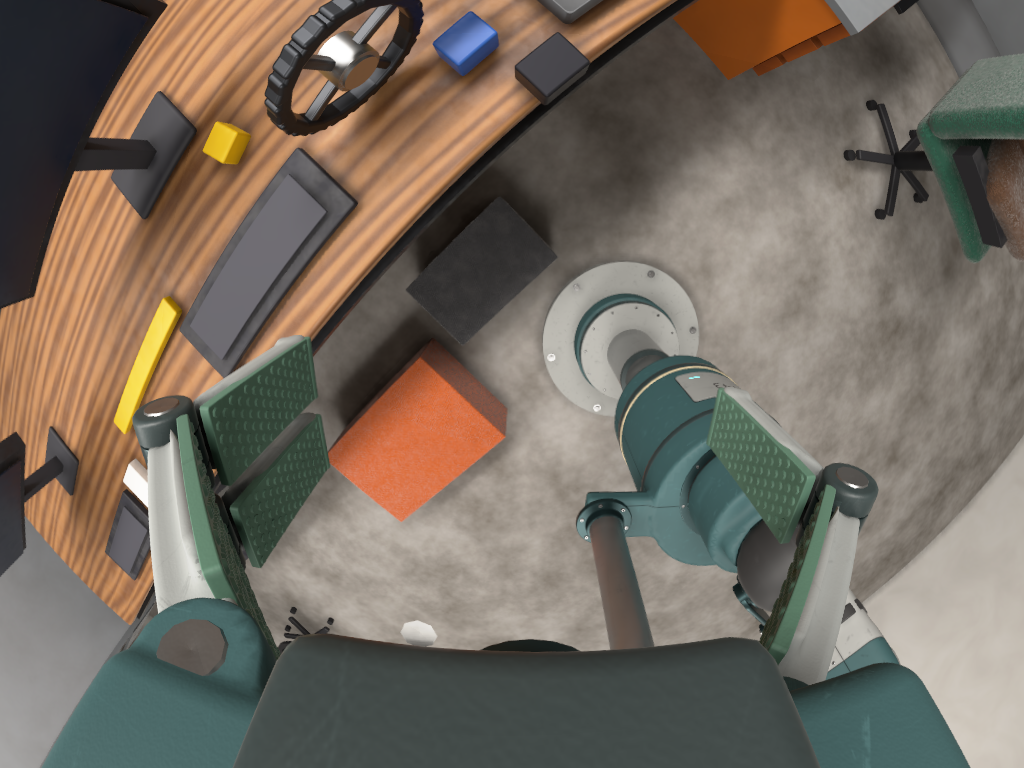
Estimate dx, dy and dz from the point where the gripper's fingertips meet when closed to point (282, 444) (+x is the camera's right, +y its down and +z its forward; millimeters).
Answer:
(-87, 11, -25)

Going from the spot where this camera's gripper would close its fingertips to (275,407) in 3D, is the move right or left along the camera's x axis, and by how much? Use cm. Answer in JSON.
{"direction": "left", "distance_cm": 8.3}

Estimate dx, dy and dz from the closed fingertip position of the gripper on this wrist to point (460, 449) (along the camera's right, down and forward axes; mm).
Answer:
(-172, 206, 1290)

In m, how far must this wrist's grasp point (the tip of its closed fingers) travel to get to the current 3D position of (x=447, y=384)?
1.221

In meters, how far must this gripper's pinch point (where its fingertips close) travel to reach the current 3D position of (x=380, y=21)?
0.532

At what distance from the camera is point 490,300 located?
1.319 metres

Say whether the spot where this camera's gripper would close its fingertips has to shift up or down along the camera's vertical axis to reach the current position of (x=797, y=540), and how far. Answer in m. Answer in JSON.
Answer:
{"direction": "down", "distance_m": 0.039}

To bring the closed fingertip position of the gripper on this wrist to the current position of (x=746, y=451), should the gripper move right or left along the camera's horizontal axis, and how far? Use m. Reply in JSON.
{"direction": "right", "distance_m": 0.083}

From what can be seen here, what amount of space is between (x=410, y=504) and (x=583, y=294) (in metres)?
0.956

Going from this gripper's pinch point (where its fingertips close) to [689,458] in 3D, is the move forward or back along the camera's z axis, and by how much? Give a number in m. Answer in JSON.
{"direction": "forward", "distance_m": 0.452}

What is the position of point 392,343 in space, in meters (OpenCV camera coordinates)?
(-0.428, -0.145, 1.563)

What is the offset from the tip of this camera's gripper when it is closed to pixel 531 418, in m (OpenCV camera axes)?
(0.071, 0.117, 1.487)

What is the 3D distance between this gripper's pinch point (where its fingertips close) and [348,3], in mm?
474

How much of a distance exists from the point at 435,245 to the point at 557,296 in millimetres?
441

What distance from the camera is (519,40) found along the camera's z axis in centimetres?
55.6

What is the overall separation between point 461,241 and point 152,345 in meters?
0.871

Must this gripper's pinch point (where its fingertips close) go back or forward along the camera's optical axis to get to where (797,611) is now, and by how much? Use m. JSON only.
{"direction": "back", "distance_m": 0.110}

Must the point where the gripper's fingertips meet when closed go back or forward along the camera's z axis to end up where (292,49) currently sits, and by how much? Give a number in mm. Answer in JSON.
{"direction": "forward", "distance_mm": 166}

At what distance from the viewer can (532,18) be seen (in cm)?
54.0

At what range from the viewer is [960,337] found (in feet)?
4.816
